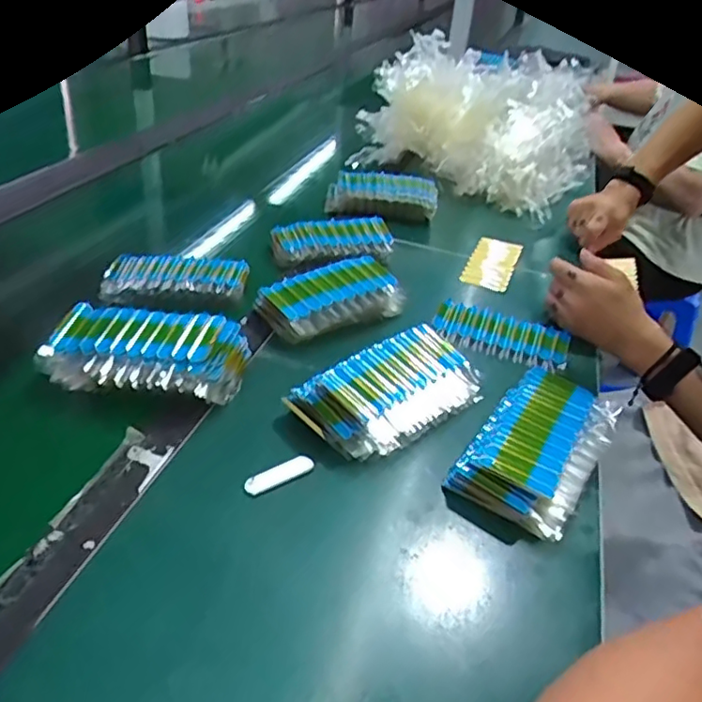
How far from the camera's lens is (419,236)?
0.951m

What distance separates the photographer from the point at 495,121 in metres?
1.014

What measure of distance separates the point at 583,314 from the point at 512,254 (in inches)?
7.12

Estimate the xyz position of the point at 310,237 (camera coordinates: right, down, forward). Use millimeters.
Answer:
(-54, -150, 809)

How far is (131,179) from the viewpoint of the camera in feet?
6.541

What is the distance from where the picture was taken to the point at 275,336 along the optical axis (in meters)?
0.658

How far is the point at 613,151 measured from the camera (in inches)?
51.01

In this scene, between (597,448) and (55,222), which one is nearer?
(597,448)

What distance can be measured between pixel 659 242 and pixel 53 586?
5.069 feet

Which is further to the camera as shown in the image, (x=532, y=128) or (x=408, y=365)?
(x=532, y=128)

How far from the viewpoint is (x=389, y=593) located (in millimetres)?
424

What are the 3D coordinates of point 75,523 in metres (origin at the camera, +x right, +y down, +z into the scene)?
(-0.201, 0.126, 0.447)

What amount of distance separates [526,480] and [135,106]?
1774 mm

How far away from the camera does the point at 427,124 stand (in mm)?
1066

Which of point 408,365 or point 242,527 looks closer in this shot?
point 242,527

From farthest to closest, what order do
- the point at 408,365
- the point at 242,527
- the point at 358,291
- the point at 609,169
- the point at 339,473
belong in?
1. the point at 609,169
2. the point at 358,291
3. the point at 408,365
4. the point at 339,473
5. the point at 242,527

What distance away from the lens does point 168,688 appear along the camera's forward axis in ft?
1.185

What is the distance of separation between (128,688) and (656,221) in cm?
153.5

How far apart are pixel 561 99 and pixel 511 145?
10.2cm

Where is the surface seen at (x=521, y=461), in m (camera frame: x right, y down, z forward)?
(0.140, 0.091, 0.502)

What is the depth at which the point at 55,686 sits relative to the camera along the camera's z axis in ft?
1.190

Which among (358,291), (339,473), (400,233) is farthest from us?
(400,233)

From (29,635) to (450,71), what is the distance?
0.993m
